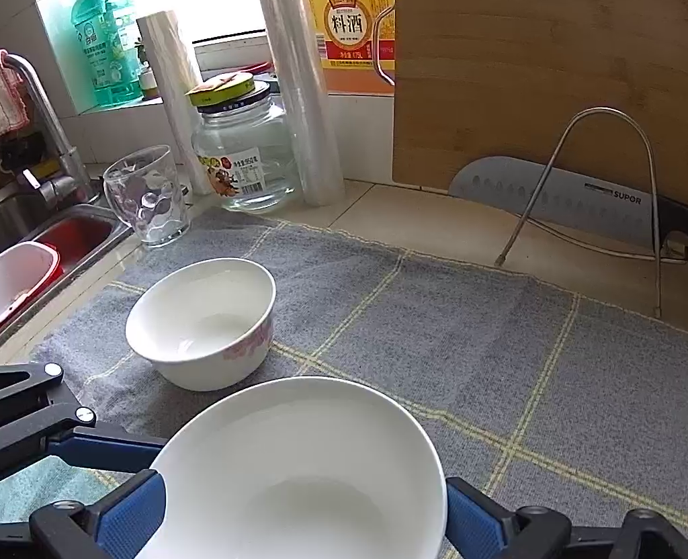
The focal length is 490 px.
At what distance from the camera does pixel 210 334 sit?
0.38 meters

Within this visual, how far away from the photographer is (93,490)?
28.4 cm

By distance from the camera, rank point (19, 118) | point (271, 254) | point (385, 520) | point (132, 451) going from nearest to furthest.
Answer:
point (385, 520) < point (132, 451) < point (271, 254) < point (19, 118)

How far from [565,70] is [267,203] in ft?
1.12

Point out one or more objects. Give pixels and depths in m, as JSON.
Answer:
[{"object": "shallow white bowl", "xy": [291, 495], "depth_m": 0.153}, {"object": "grey checked mat", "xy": [588, 406], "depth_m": 0.290}, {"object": "deep white bowl", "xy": [200, 323], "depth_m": 0.384}]

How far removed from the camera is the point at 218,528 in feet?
0.50

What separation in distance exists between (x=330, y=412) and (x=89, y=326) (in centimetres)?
36.6

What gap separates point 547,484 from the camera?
0.831 feet

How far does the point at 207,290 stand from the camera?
1.264 ft

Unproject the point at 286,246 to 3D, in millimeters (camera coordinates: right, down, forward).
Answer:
(-55, -32, 484)

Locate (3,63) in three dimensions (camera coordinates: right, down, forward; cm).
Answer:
(-47.9, -34.3, 55.9)

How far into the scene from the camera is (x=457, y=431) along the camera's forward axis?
292 millimetres

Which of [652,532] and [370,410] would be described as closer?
[652,532]

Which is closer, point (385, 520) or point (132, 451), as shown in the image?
point (385, 520)

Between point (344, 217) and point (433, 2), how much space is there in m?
0.24

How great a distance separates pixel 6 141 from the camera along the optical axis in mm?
889

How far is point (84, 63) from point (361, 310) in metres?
0.75

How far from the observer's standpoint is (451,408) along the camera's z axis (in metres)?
0.31
